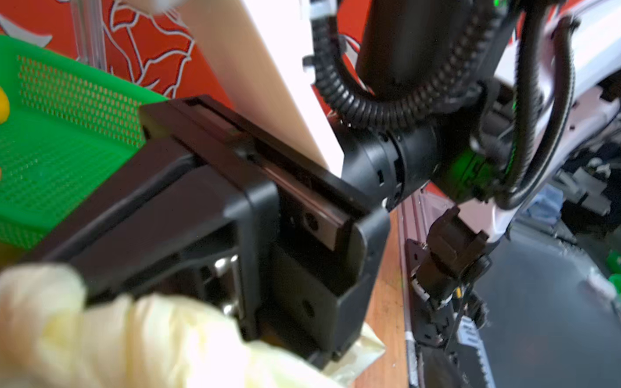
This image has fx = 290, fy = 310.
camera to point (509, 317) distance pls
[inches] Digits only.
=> 18.6
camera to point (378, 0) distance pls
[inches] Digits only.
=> 4.7
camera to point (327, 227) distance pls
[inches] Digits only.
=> 3.5
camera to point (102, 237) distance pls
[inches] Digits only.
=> 3.2
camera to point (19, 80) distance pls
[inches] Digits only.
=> 19.5
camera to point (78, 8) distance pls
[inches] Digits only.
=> 25.6
